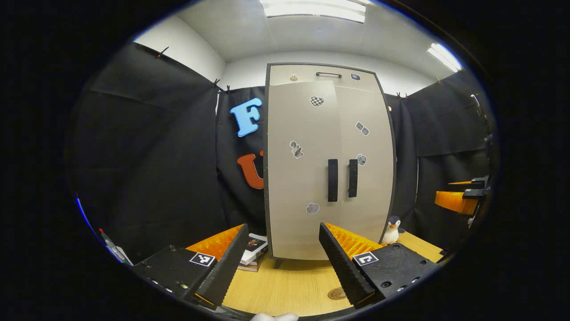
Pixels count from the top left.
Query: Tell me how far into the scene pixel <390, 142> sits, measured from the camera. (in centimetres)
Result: about 45.0 cm
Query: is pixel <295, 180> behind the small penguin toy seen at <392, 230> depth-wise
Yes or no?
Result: no
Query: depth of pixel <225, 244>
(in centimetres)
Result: about 9.2 cm
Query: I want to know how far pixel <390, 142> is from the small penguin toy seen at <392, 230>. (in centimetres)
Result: about 56.4 cm
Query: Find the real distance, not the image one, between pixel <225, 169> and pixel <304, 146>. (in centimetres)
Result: about 82.5 cm
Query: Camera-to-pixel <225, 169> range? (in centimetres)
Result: about 106.9 cm
